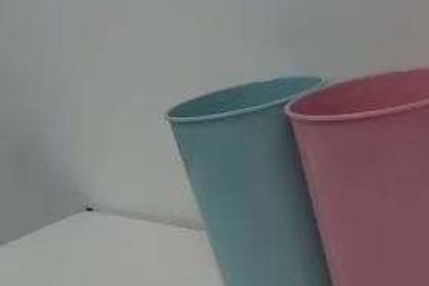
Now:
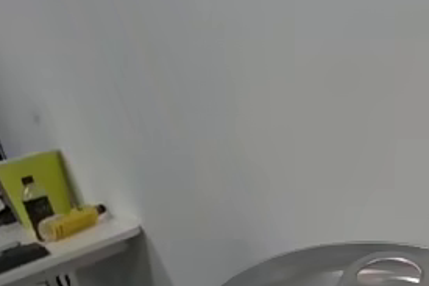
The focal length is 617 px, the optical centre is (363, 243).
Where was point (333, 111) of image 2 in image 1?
[89, 5]
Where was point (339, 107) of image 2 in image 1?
[93, 1]
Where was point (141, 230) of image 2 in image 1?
out of view
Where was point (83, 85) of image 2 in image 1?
out of view
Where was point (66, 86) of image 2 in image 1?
out of view
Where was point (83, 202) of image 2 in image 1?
out of view
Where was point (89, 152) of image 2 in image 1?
out of view
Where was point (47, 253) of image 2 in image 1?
out of view
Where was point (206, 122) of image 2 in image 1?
out of view
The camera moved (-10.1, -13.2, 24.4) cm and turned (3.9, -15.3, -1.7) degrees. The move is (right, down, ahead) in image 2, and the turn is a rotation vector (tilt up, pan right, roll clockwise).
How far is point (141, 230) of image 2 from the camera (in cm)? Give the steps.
Match in image 1: out of view, so can't triangulate
Estimated depth: about 158.8 cm
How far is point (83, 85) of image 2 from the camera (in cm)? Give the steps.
Match in image 1: out of view, so can't triangulate
Estimated depth: about 149.0 cm
